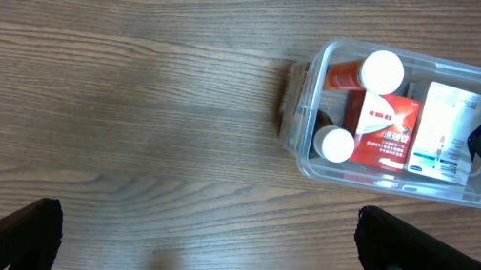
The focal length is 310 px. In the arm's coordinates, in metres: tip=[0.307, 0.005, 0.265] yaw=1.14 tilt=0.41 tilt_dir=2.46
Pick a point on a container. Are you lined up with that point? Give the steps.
Container: at (309, 98)
Where the gripper would land: (182, 122)
Offset right in the image ~ 0.116 m
Offset up in the image ~ 0.032 m
Image right, in the arm's axes = (cos(yaw), sin(yaw)) = (cos(1.14), sin(1.14)) = (0.418, 0.909)
Image up, in the arm's axes = (-sin(yaw), cos(yaw)) = (-0.909, 0.418)
Move = offset right * image right + offset up * image up = 0.116 * (0.418, 0.909) + 0.032 * (-0.909, 0.418) = (0.019, 0.119) m
Goal = tip + move = (0.307, 0.005) + (0.019, 0.119) = (0.326, 0.124) m
Distance to move = sqrt(0.019**2 + 0.119**2) = 0.121 m
Lined up (within 0.02 m)? 0.121 >= 0.02, so no
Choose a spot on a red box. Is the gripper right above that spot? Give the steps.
Red box: at (381, 117)
Where the gripper would land: (182, 122)
Offset right in the image ~ 0.224 m
Offset up in the image ~ 0.011 m
Image right, in the arm's axes = (cos(yaw), sin(yaw)) = (cos(1.14), sin(1.14)) = (0.418, 0.909)
Image up, in the arm's axes = (-sin(yaw), cos(yaw)) = (-0.909, 0.418)
Move = offset right * image right + offset up * image up = 0.224 * (0.418, 0.909) + 0.011 * (-0.909, 0.418) = (0.084, 0.208) m
Goal = tip + move = (0.307, 0.005) + (0.084, 0.208) = (0.391, 0.213) m
Distance to move = sqrt(0.084**2 + 0.208**2) = 0.224 m
Lined up (within 0.02 m)? 0.224 >= 0.02, so no
